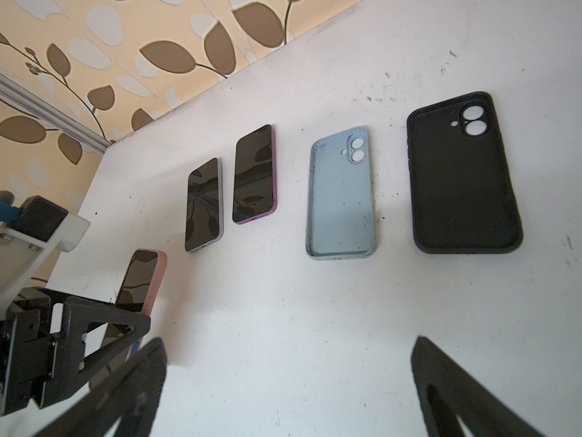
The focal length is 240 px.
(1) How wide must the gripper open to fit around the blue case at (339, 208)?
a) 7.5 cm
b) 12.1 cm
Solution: a) 7.5 cm
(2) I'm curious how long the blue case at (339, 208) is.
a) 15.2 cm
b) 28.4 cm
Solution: a) 15.2 cm
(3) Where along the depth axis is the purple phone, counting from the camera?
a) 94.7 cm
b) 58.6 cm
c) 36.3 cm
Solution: c) 36.3 cm
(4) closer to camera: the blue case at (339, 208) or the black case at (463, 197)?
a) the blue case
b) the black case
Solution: b) the black case
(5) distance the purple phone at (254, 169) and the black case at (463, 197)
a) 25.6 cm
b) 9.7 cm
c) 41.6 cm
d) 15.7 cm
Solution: a) 25.6 cm
